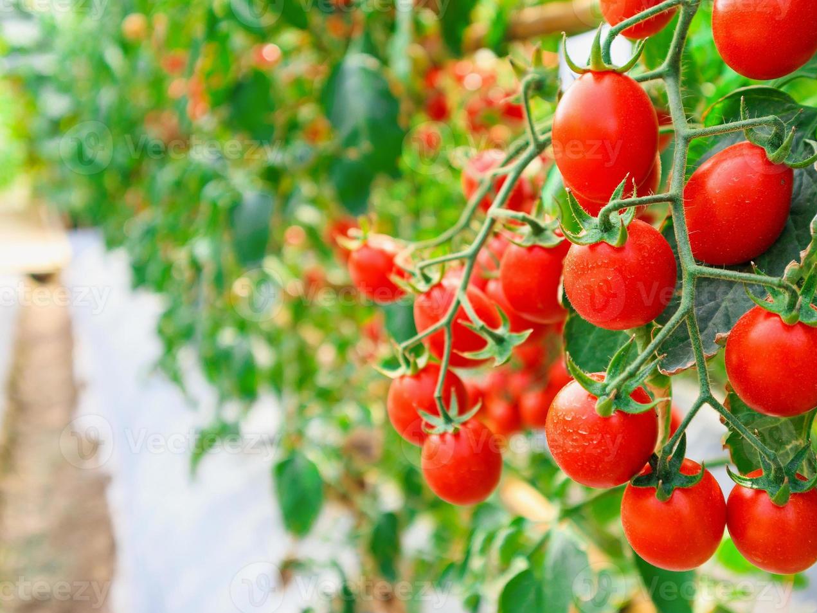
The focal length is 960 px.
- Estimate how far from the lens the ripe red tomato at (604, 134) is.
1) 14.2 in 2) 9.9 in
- 2)
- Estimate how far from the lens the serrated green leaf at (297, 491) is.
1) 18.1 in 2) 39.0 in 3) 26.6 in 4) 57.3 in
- 3)
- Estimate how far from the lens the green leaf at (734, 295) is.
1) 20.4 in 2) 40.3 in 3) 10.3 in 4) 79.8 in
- 3)
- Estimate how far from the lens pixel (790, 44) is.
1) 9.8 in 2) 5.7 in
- 1)
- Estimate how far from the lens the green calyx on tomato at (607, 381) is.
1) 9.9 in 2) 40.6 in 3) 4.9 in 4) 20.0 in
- 1)
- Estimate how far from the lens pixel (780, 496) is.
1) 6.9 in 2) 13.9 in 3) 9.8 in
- 3)
